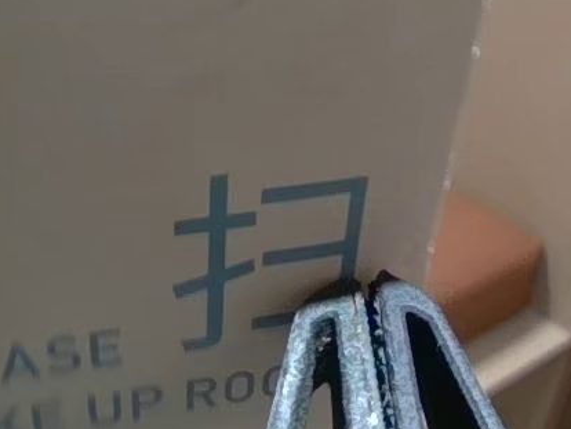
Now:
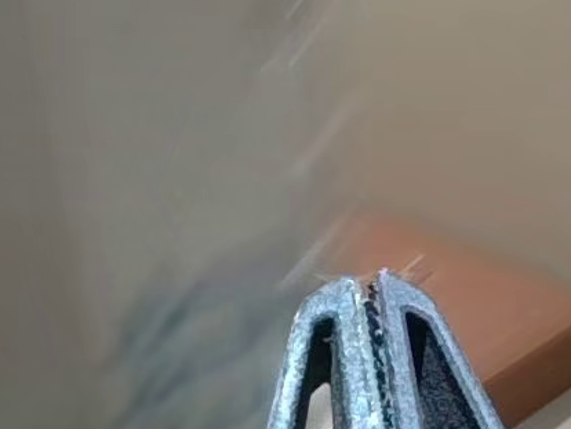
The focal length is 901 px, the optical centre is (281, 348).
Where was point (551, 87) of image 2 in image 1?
[528, 22]
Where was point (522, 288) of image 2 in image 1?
[471, 222]
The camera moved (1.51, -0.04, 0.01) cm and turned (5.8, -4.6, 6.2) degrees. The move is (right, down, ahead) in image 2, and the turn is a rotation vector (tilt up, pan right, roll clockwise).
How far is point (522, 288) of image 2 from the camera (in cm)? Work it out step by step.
Same point in image 1: (471, 222)
Lens distortion: small
Without the rotation = (471, 222) rotated by (-5.8, 4.6, -6.2) degrees = (536, 288)
Shift in x = 536 - 522 = 14 px
Pixels from centre = 536 - 281 = 255 px
Depth = (focal length * move right - pixels from centre * move ahead) / shift = (901 * 1.51 - 255 * 0.01) / 14 = (1360.51 - 2.55) / 14 = 1357.96 / 14 = 97.0 cm
